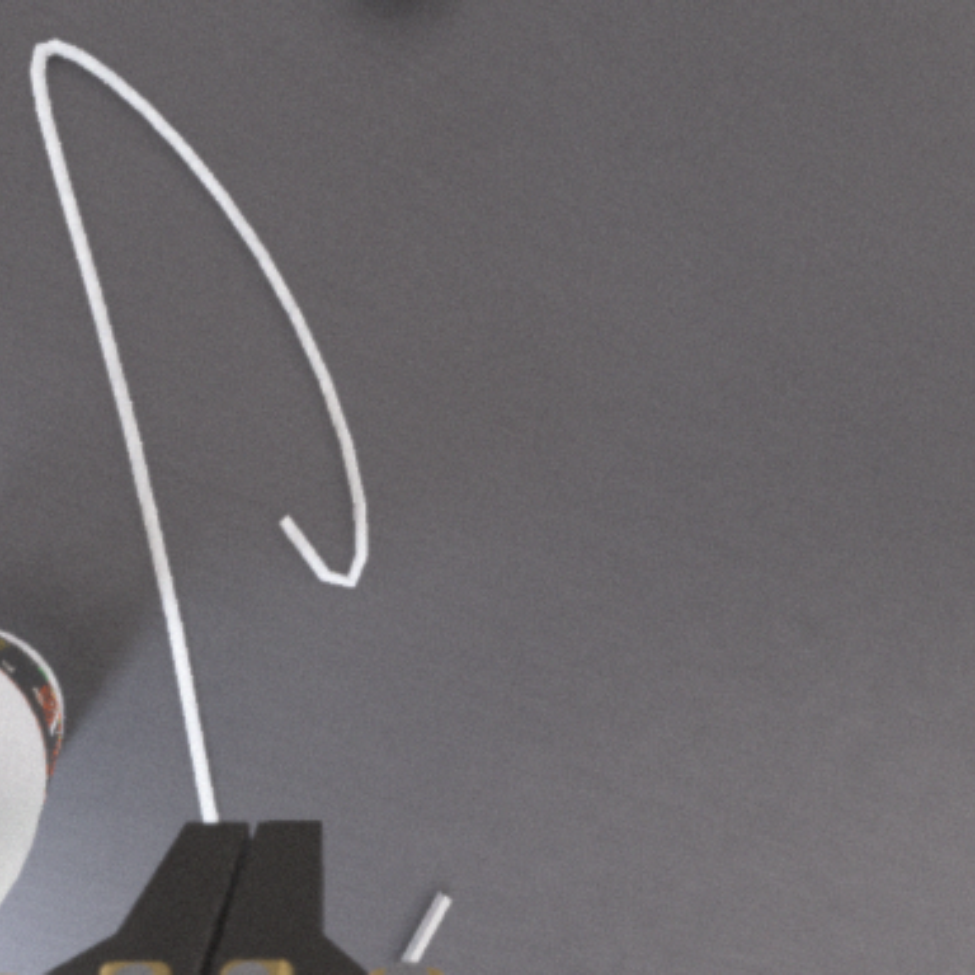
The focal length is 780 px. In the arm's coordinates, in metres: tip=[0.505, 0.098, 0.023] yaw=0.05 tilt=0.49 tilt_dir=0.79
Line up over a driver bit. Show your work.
Driver bit: pixel (427, 928)
Going straight down, the gripper lands at: (190, 757)
Offset right in the image ≈ 0.056 m
Offset up in the image ≈ -0.044 m
Image right, in the arm's axes = (cos(yaw), sin(yaw)) = (cos(0.05), sin(0.05)) = (0.999, 0.050)
Image up, in the arm's axes = (-sin(yaw), cos(yaw)) = (-0.050, 0.999)
Move = offset right * image right + offset up * image up = 0.056 * (0.999, 0.050) + (-0.044) * (-0.050, 0.999) = (0.058, -0.041) m
New position = tip + move = (0.505, 0.098) + (0.058, -0.041) = (0.563, 0.057) m
Length of the move = sqrt(0.058^2 + (-0.041)^2) = 0.071 m
Lined up already (within 0.02 m)? 0.071 >= 0.02, so no
